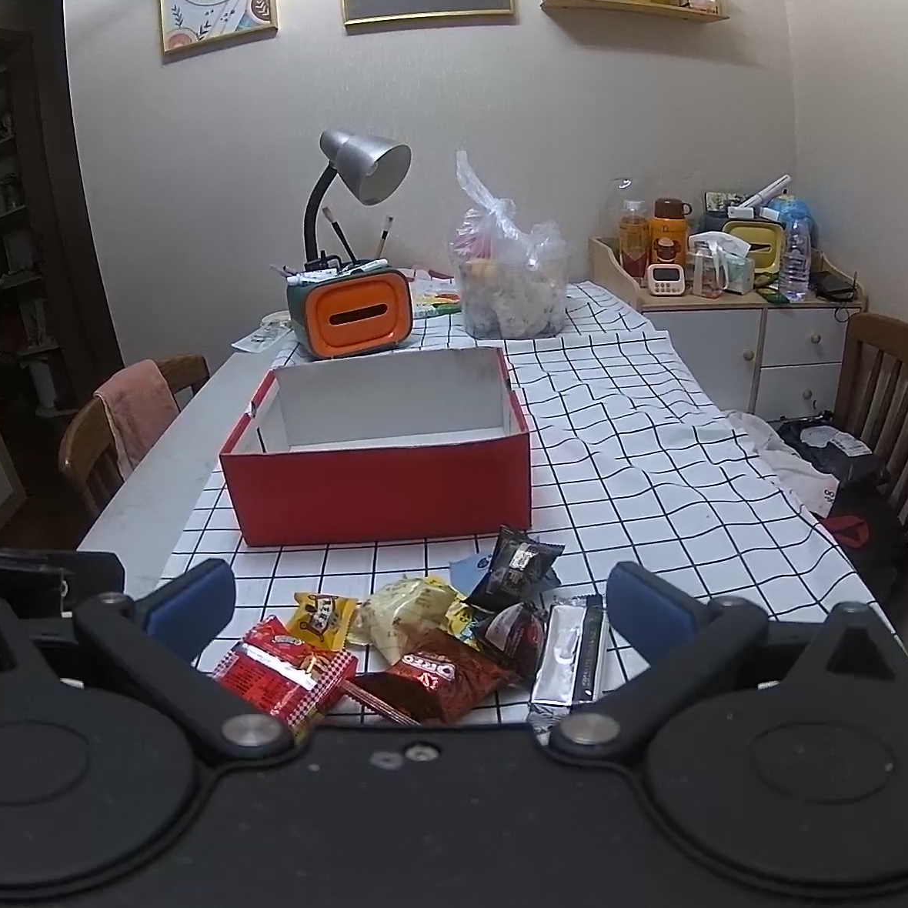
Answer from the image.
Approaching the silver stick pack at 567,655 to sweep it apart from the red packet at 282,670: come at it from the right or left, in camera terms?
left
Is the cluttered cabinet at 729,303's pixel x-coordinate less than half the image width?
no
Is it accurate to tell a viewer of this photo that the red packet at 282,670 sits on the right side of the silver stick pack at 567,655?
no
